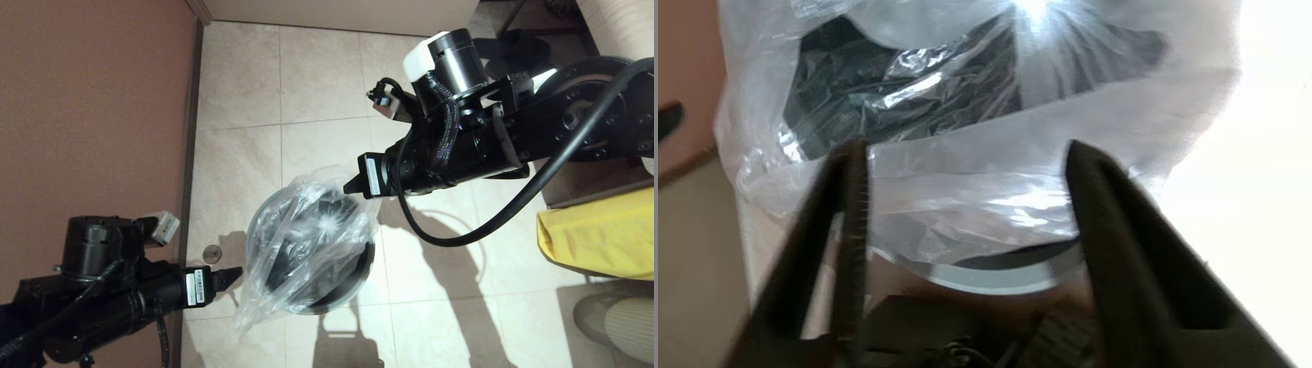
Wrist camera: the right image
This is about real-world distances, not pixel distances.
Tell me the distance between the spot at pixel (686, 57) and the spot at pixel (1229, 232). I'd say 62.8 centimetres.
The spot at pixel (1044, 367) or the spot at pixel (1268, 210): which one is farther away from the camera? the spot at pixel (1044, 367)
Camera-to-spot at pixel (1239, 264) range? It's roughly 54.5 centimetres from the lens.
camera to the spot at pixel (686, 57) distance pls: The depth is 67.0 centimetres.
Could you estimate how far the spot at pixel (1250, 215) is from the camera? It's roughly 51.9 centimetres from the lens.
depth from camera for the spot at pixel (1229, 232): Somewhere near 53.6 centimetres.
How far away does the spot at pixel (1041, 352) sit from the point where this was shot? About 60.0 centimetres.
